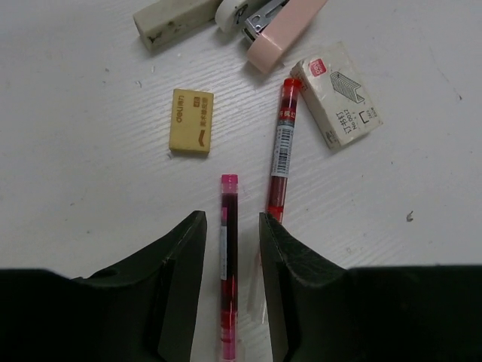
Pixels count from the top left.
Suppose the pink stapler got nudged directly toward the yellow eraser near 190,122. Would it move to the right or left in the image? Left.
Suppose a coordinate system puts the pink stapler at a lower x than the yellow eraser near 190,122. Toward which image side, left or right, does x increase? Left.
